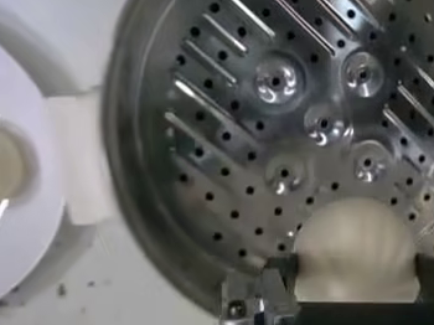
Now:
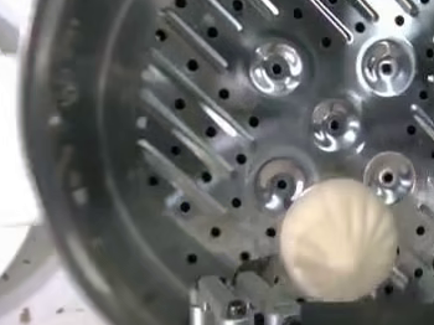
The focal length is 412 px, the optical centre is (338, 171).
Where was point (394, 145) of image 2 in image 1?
[371, 137]
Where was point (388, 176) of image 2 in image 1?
[367, 161]
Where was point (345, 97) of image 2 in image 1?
[331, 101]
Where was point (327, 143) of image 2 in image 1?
[319, 138]
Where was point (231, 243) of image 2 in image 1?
[247, 222]
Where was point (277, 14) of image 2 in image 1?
[273, 36]
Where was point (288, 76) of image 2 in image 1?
[285, 86]
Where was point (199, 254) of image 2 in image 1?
[222, 232]
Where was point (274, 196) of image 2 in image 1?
[280, 184]
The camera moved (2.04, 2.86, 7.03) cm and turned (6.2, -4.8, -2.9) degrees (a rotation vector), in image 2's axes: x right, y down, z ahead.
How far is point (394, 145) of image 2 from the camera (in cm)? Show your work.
Match in image 1: (371, 137)
Lens distortion: small
With the camera's turn undone = (371, 137) rotated by (-6.2, 4.8, 2.9) degrees = (406, 184)
Shift in y = 184 - 145 = 39 px
Pixels from centre = 184 - 171 = 13 px
Depth = (focal length * move down - pixels from centre * move ahead) / shift = (412 * 2.86 - 13 * 7.03) / 39 = (1178.32 - 91.39) / 39 = 1086.93 / 39 = 27.9 cm
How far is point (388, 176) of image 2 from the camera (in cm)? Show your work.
Match in image 1: (367, 161)
Lens distortion: small
With the camera's turn undone = (367, 161) rotated by (-6.2, 4.8, 2.9) degrees = (401, 208)
Shift in y = 208 - 176 = 32 px
Pixels from centre = 208 - 171 = 37 px
Depth = (focal length * move down - pixels from centre * move ahead) / shift = (412 * 2.86 - 37 * 7.03) / 32 = (1178.32 - 260.11) / 32 = 918.21 / 32 = 28.7 cm
